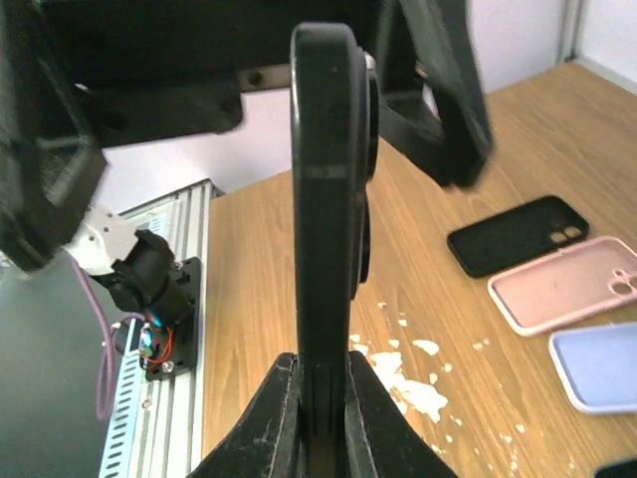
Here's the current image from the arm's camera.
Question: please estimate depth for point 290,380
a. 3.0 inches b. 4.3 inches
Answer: a. 3.0 inches

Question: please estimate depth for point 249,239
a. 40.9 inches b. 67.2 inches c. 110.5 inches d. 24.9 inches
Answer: d. 24.9 inches

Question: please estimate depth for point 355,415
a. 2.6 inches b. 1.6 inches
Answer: a. 2.6 inches

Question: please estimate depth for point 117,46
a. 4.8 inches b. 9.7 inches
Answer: a. 4.8 inches

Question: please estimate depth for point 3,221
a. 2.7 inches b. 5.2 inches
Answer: a. 2.7 inches

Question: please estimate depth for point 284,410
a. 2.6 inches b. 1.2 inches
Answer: a. 2.6 inches

